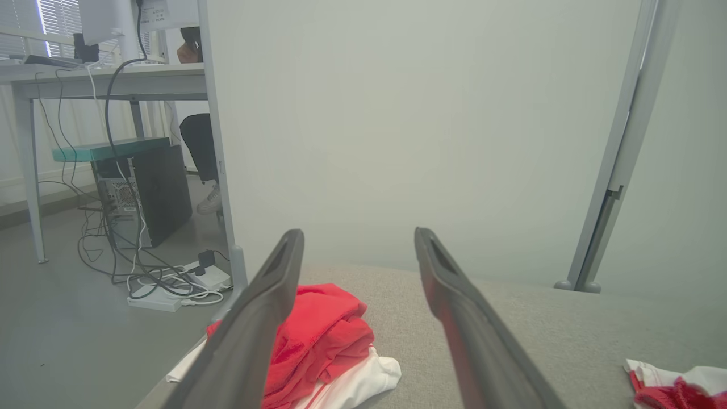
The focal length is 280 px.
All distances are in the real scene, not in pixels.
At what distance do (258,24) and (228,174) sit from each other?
1.288 ft

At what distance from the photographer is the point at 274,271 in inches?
3.26

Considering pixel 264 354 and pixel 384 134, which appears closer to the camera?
pixel 264 354

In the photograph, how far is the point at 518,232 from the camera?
28.00 inches

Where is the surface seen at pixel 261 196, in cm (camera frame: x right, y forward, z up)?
(-29.6, 80.8, 6.3)

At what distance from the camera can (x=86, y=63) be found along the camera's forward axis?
0.842 meters

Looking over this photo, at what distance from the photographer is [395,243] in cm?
78.4

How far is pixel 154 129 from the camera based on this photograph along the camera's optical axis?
263.0cm

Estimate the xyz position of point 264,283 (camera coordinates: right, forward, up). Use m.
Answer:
(-0.027, 0.077, -0.018)

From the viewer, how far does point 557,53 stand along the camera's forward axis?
0.572 m

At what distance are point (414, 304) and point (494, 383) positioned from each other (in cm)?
37.4

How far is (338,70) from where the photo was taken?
2.168ft

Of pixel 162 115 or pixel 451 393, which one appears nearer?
pixel 451 393

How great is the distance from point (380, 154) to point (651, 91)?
60.2 centimetres

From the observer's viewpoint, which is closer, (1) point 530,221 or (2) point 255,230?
(1) point 530,221

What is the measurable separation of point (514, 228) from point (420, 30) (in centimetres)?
52.4

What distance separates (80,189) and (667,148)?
3.115 m

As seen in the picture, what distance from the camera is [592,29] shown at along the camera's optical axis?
1.788ft

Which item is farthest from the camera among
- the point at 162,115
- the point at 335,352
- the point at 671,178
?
the point at 162,115

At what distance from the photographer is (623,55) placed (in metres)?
0.549

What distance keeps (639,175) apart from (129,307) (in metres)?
1.571

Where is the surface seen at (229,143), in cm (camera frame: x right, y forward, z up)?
(-37.3, 76.8, 20.7)

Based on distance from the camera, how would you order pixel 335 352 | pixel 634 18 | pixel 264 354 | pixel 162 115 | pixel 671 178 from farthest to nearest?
pixel 162 115 > pixel 671 178 > pixel 634 18 > pixel 335 352 > pixel 264 354
